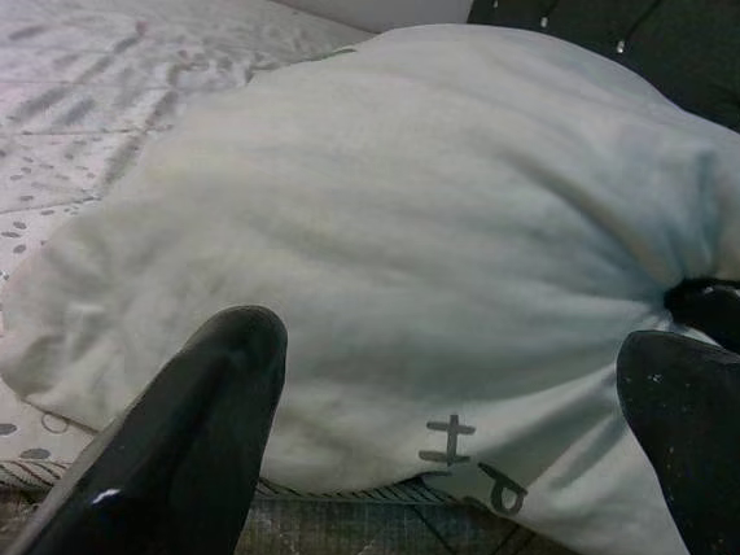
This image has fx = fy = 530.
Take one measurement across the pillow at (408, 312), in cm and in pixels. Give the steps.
True size ≈ 22.4 cm
Edges: (354, 490), (496, 27)
Size in pixels = √((496 - 354)² + (490 - 27)²) = 484 px
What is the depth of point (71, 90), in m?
0.47
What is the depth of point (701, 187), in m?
0.19
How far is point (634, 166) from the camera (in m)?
0.19
